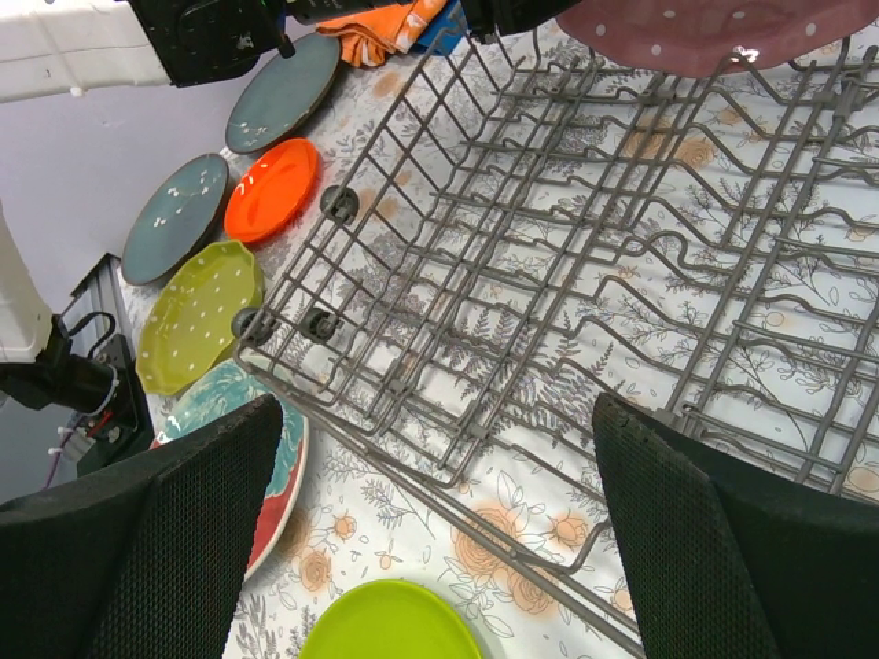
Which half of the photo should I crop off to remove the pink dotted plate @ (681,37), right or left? right
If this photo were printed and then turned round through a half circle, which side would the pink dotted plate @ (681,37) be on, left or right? left
